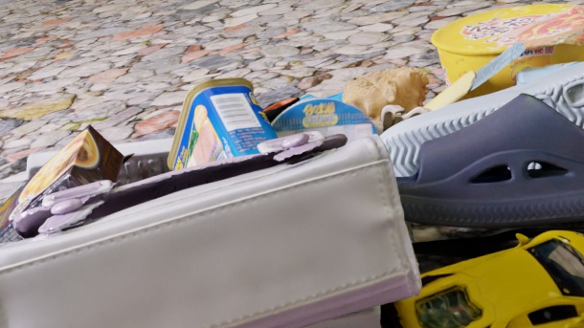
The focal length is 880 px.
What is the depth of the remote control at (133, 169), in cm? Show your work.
Edges: (25, 172), (167, 158)
Actual span parallel to the image plane ≈ 12.9 cm
Apparent span = sqrt((167 - 25)^2 + (172 - 158)^2) = 143 px
Depth = focal length * actual span / apparent span = 880 * 12.9 / 143 = 79.4 cm
